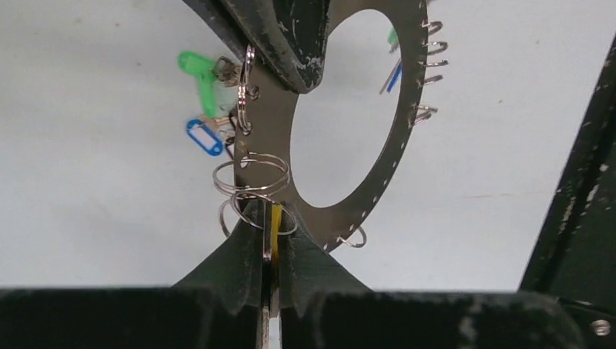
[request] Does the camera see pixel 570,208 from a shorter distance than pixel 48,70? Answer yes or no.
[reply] yes
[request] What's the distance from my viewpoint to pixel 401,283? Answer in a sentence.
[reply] That's 18.6 in.
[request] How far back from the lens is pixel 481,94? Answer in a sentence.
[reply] I'd say 15.2 in.
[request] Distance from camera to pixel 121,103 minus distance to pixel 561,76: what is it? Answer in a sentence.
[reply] Pixel 121,103 is farther by 4.4 in.
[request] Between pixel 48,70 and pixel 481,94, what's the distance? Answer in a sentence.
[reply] I'd say 18.7 in.
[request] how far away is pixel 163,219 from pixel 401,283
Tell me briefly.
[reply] About 11.3 in, straight-line.
